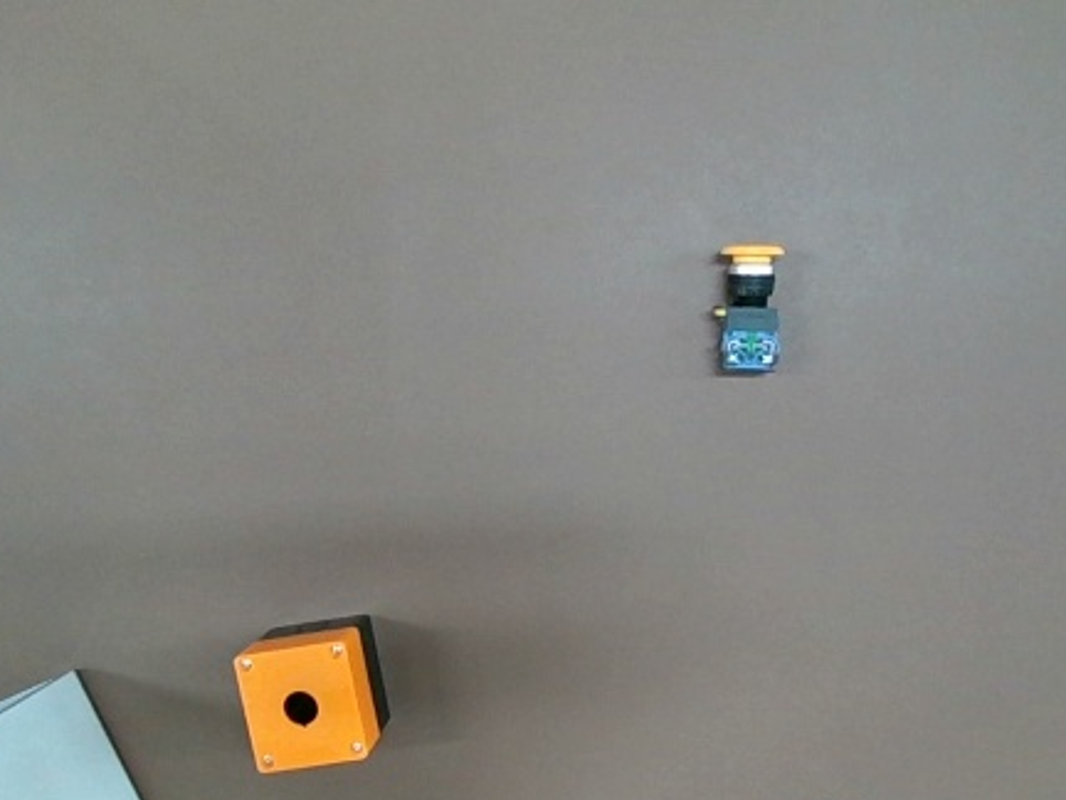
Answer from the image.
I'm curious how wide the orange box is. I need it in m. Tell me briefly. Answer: To grasp the orange box, the gripper must open about 0.084 m.
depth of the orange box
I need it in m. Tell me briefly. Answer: The orange box sits 0.587 m from the camera.
